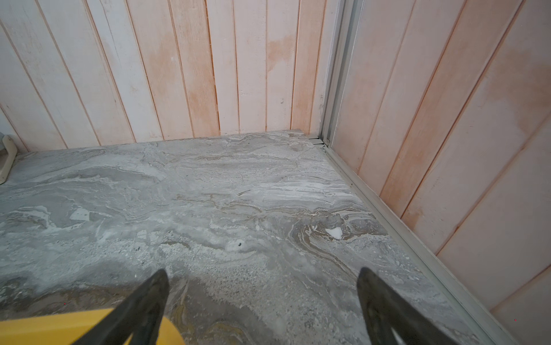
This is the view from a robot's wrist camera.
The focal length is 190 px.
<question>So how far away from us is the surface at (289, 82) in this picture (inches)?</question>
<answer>17.5 in</answer>
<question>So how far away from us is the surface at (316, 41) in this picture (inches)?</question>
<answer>16.2 in</answer>
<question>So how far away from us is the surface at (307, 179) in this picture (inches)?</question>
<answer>13.9 in</answer>
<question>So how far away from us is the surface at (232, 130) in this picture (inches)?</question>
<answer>18.9 in</answer>
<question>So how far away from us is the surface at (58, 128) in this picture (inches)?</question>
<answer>16.8 in</answer>
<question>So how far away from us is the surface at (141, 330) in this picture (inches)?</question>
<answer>3.0 in</answer>
